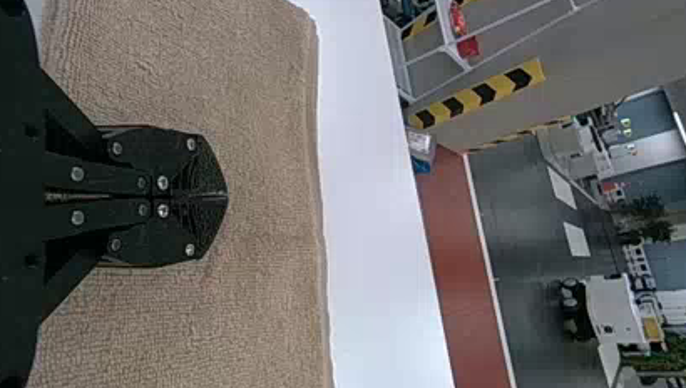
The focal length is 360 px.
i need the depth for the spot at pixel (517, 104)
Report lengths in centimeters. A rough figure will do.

217 centimeters

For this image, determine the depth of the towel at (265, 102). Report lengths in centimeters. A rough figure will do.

29 centimeters

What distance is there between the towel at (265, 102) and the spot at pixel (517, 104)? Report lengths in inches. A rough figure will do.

88 inches

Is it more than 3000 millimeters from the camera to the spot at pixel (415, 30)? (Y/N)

N

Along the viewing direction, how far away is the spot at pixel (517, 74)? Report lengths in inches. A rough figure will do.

76 inches

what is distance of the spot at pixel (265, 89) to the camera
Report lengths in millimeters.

289 millimeters

